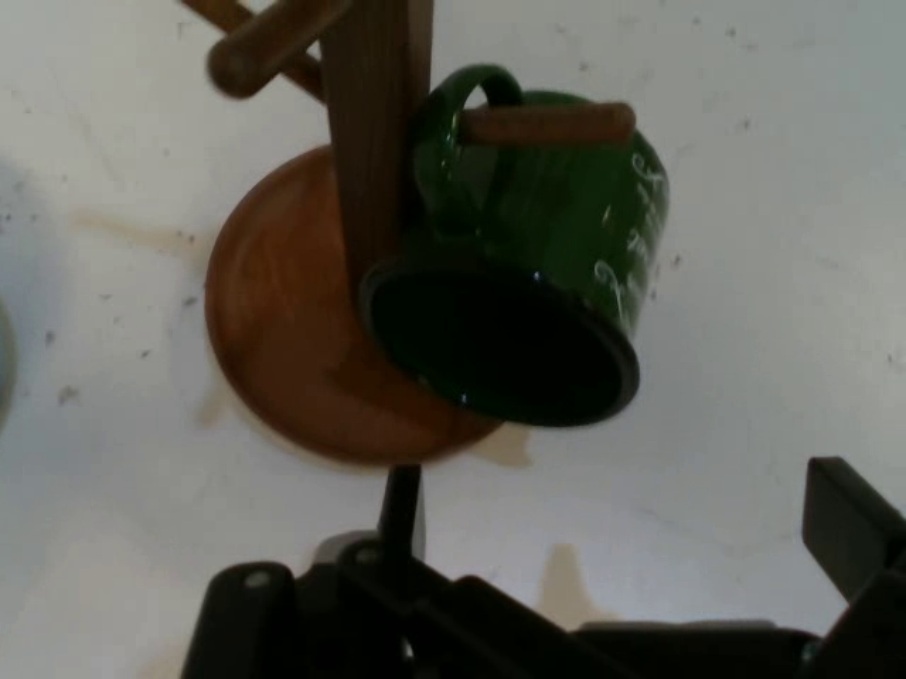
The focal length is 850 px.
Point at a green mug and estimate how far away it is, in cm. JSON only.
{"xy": [511, 282], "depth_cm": 23.1}
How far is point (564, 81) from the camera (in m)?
0.42
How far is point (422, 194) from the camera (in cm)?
23.8
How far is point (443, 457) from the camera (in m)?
0.34
